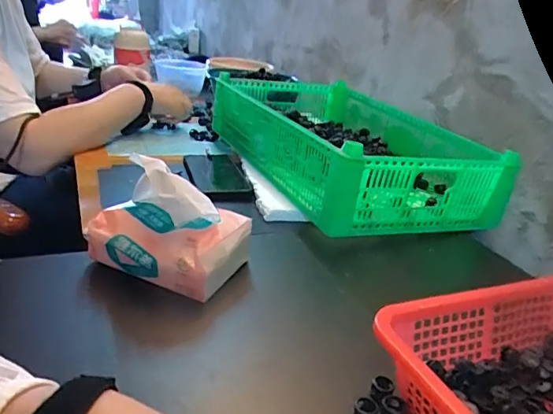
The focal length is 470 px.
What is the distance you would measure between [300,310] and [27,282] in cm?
27.5

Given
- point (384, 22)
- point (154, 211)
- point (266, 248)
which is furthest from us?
point (384, 22)

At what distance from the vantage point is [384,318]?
324 mm

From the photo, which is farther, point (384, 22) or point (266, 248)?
point (384, 22)

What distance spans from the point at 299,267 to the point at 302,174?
16.3cm

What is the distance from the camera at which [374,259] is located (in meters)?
0.560

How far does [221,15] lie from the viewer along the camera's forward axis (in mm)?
2049

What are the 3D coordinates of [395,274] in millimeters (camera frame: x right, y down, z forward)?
(132, 75, 526)

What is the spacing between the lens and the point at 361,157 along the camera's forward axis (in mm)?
529

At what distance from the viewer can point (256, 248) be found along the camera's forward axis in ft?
1.736

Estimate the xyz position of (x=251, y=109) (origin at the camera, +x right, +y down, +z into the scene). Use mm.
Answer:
(-38, -150, 723)

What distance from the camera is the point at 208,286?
432 millimetres

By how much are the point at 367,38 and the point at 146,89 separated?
1.563ft

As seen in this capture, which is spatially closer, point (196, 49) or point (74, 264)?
point (74, 264)

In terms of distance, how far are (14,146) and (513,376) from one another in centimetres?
68.6

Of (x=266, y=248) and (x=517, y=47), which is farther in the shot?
(x=517, y=47)

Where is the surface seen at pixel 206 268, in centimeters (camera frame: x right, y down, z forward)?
(-6.3, 5.6, 42.7)

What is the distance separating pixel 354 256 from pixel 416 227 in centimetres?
10.3

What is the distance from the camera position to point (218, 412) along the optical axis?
0.335 m

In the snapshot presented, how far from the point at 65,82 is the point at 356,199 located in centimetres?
71.8

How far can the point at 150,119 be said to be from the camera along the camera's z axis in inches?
34.23

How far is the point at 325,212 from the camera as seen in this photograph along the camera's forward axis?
567mm

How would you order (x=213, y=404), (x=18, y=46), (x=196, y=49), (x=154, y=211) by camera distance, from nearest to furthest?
1. (x=213, y=404)
2. (x=154, y=211)
3. (x=18, y=46)
4. (x=196, y=49)
